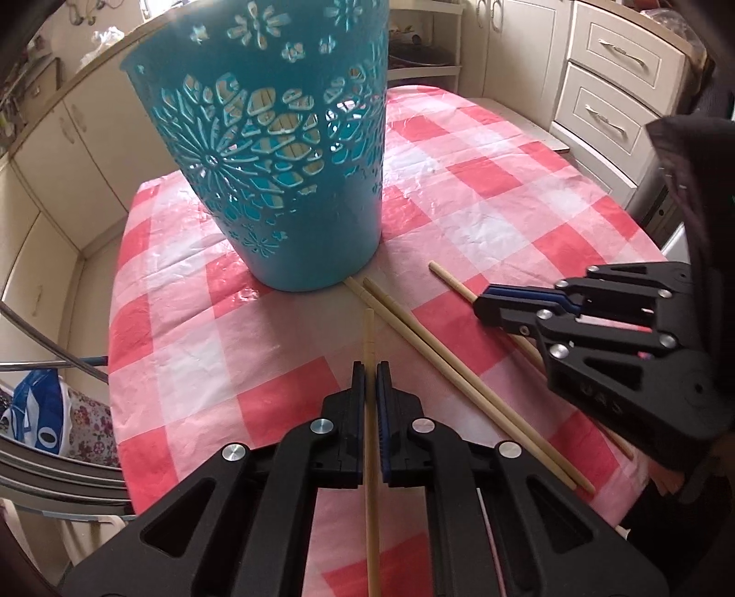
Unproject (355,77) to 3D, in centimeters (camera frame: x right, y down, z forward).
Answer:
(-0.4, -8.3, 8.2)

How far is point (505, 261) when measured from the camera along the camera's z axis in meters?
0.180

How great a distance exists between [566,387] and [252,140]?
14.8 cm

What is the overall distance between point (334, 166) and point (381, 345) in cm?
9.6

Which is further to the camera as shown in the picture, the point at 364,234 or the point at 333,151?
the point at 364,234

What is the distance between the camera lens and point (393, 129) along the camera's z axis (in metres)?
0.283

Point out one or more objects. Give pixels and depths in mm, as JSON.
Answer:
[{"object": "teal basket", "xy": [275, 152], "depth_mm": 90}, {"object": "checked worktop", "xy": [483, 193], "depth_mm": 218}]

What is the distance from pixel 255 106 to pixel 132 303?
0.201m

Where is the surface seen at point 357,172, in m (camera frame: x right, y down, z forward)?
(-0.004, -0.058, 0.121)

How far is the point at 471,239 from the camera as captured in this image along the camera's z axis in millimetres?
192

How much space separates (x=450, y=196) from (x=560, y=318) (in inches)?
5.81

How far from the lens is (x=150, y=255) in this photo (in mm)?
204

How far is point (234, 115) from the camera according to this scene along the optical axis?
0.072 metres

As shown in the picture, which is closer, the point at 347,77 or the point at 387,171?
the point at 347,77

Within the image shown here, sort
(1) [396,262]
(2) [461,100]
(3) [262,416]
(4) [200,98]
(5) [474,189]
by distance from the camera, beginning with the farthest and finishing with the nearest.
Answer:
(2) [461,100]
(5) [474,189]
(1) [396,262]
(3) [262,416]
(4) [200,98]

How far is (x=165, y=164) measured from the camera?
2.731ft

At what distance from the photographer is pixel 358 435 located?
0.076 m

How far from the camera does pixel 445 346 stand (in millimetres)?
153
